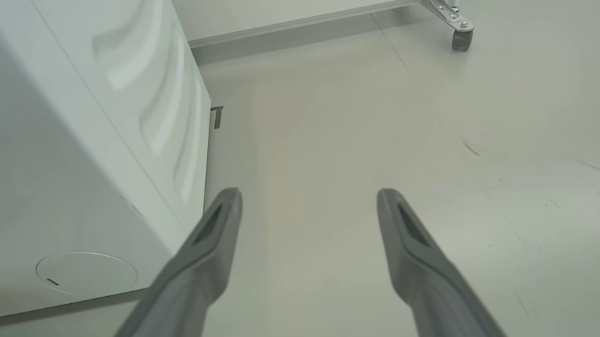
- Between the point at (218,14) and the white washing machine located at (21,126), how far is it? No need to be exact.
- Around 27 in
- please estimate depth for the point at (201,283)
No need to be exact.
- Around 3 in
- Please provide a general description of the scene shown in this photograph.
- The photograph looks down at a pale, smooth floor bearing several dark scuff marks. Two grey gripper fingers extend into view from the bottom edge, and a large white object with a ribbed side panel stands on the left. A white surface and a caster wheel are visible along the top.
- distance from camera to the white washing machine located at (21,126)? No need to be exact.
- Around 11 in
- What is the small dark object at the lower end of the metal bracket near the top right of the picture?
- It is a caster wheel.
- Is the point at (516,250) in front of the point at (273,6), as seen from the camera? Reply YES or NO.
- YES
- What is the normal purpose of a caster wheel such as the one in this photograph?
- Rolling furniture or equipment across floors.
